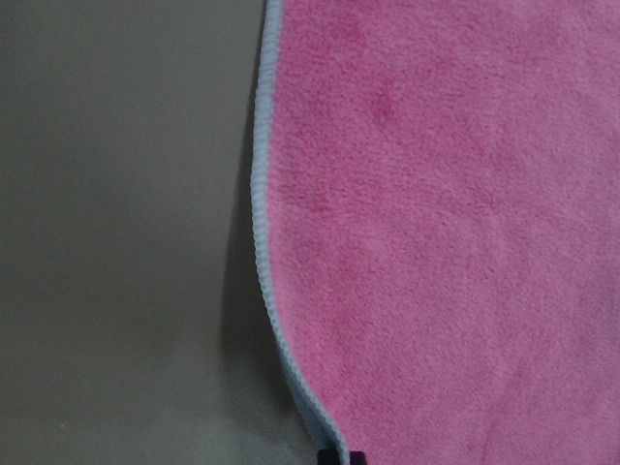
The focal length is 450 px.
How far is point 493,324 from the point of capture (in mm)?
204

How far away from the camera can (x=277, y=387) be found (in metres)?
0.18

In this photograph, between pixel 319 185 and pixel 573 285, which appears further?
pixel 573 285

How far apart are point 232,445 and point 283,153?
0.370 ft

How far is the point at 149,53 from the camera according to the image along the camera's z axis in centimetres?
15.6

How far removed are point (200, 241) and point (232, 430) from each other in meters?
0.07

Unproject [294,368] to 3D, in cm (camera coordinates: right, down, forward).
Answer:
(-0.5, 4.8, 16.2)

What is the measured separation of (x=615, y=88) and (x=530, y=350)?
0.14 metres

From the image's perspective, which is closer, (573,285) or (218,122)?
(218,122)

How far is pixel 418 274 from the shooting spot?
0.19 m

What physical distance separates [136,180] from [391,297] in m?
0.11

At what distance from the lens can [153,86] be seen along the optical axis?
0.515 feet

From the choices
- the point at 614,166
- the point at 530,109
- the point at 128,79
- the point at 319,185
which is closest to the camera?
the point at 128,79

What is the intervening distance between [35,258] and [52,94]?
0.178ft

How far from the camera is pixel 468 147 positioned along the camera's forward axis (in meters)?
0.20

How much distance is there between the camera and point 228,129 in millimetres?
165

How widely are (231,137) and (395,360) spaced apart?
0.11 m

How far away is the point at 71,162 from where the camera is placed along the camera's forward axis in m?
0.15

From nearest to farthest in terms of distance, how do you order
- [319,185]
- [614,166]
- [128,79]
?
1. [128,79]
2. [319,185]
3. [614,166]

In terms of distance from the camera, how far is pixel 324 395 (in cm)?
17.8

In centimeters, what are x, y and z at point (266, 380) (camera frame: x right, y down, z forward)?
(-1.7, 5.7, 17.4)

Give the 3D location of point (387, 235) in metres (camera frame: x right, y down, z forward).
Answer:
(0.032, 0.001, 0.185)

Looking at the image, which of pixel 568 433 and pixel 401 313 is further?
pixel 568 433
